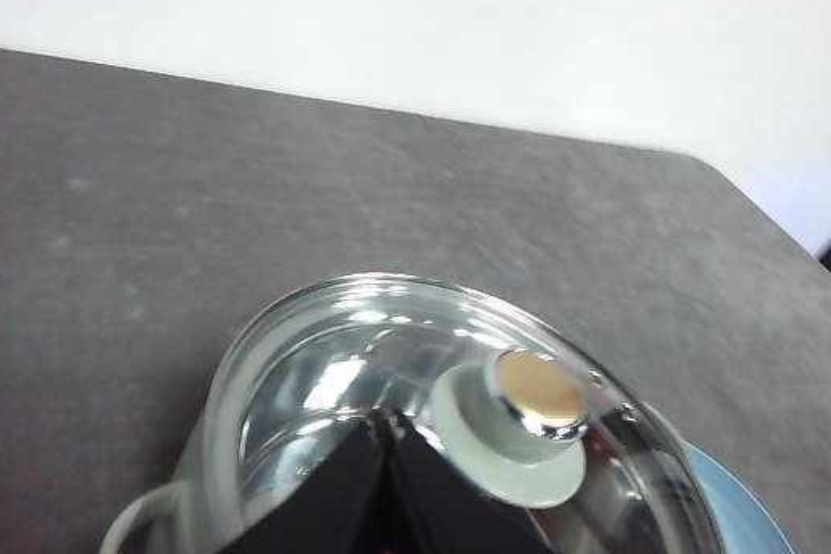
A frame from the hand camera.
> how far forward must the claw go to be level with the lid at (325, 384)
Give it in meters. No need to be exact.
0.22 m.
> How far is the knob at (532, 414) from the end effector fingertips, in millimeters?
156 mm.
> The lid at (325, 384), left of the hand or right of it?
Left.
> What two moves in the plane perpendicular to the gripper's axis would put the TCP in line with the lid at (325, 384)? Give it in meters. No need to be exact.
Left by 0.03 m / down by 0.10 m.
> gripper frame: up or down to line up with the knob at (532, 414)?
Down.
